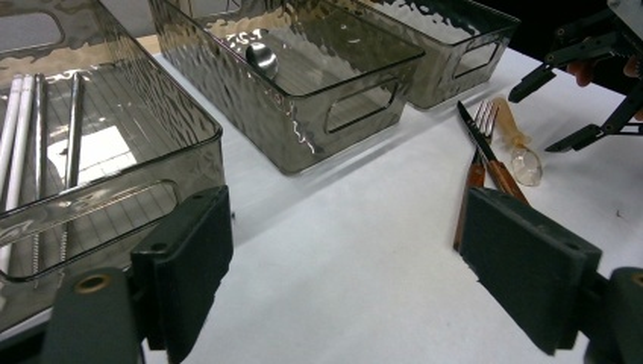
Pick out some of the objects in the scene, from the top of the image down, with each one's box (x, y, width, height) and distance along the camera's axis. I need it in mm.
1. clear gray plastic bin: [0, 0, 224, 332], 278 mm
2. clear gray plastic bin: [150, 0, 275, 174], 388 mm
3. clear gray plastic bin: [359, 0, 161, 109], 457 mm
4. metal spoon: [246, 42, 33, 37], 362 mm
5. metal straw: [59, 73, 24, 189], 275 mm
6. metal straw: [32, 73, 15, 202], 315 mm
7. white stick: [0, 76, 23, 197], 255 mm
8. plastic spoon: [493, 97, 50, 90], 311 mm
9. wooden handle fork: [453, 152, 32, 100], 290 mm

